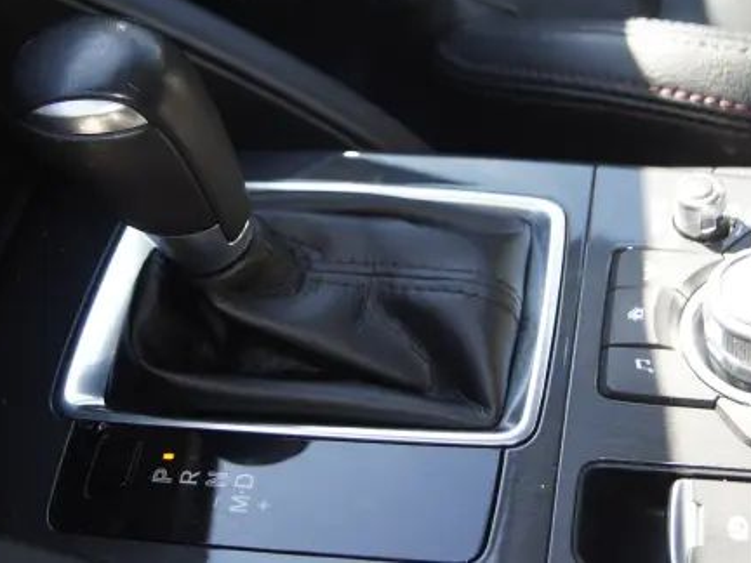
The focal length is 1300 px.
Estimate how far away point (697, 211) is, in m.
0.483
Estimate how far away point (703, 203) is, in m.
0.483
